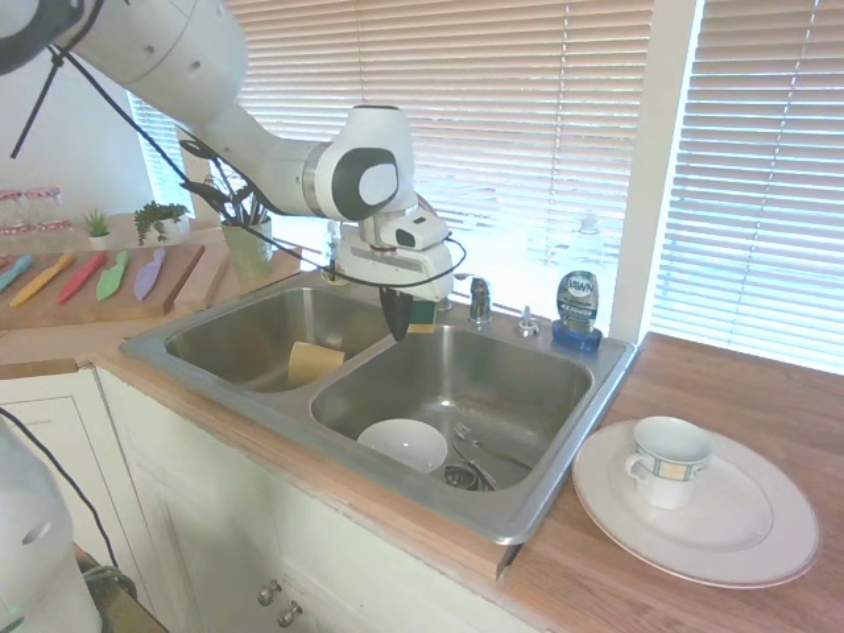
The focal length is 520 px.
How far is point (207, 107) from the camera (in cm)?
45.1
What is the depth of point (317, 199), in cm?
61.4
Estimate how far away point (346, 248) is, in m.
0.806
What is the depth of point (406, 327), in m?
0.822
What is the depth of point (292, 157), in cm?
63.1
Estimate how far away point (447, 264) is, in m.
0.717
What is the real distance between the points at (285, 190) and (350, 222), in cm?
9.0
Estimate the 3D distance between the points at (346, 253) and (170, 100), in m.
0.396
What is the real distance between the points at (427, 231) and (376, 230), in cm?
7.1
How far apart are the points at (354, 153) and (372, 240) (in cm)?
14.5
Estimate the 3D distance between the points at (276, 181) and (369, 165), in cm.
12.5
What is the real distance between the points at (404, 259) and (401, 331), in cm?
13.3
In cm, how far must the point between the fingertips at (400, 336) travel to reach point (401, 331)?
2.2
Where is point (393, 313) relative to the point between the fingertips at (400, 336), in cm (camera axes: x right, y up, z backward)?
-0.9, 3.8, 2.6
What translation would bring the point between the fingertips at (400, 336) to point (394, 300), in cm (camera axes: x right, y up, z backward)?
-0.6, 5.8, 4.6
